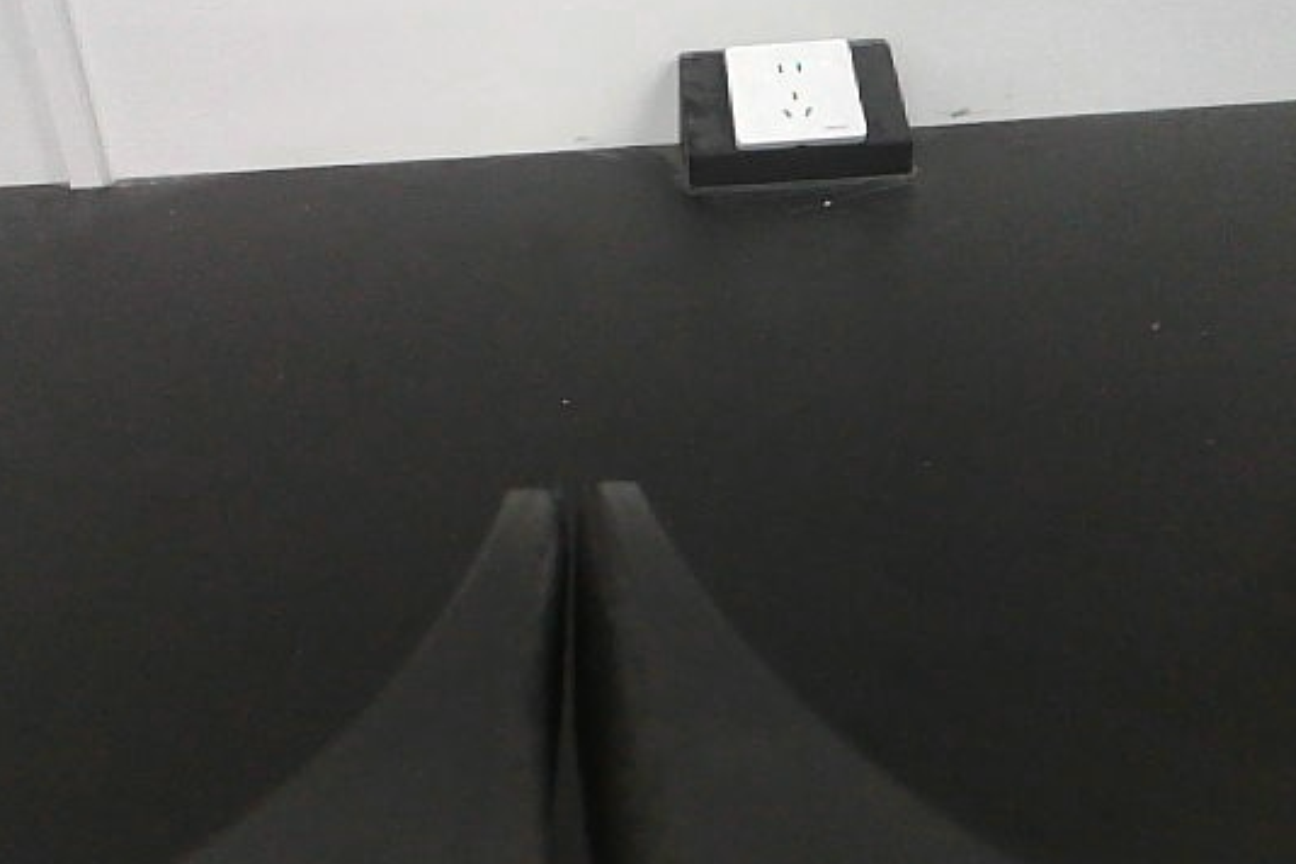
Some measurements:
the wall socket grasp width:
8.4 cm
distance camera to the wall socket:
80.3 cm
